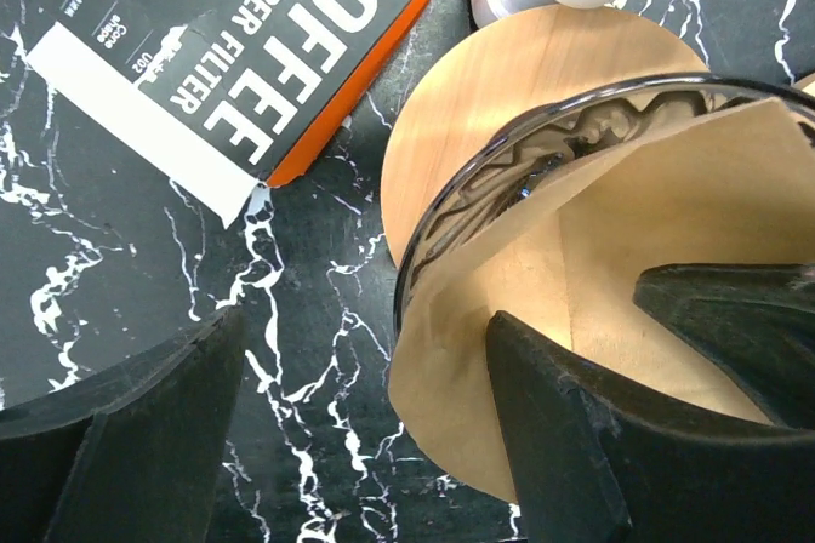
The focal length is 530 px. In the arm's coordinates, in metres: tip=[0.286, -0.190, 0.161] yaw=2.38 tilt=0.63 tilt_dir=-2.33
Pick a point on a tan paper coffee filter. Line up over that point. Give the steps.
Tan paper coffee filter: at (714, 192)
Where the gripper would land: (367, 225)
Gap right in the picture ≈ 0.082 m
Gap up in the picture ≈ 0.040 m
Picture right, in the arm's axes = (cos(yaw), sin(yaw)) = (cos(2.38), sin(2.38)) = (-0.724, 0.690)
Picture up, in the arm's axes = (-sin(yaw), cos(yaw)) = (-0.690, -0.724)
Move = gap right * picture right + gap up * picture up = 0.082 * (-0.724, 0.690) + 0.040 * (-0.690, -0.724) = (-0.087, 0.028) m
Goal = tip + move = (0.286, -0.190) + (-0.087, 0.028) = (0.199, -0.162) m
Distance to move = sqrt((-0.087)^2 + 0.028^2) = 0.091 m
Lined up already (within 0.02 m)? 0.091 >= 0.02, so no
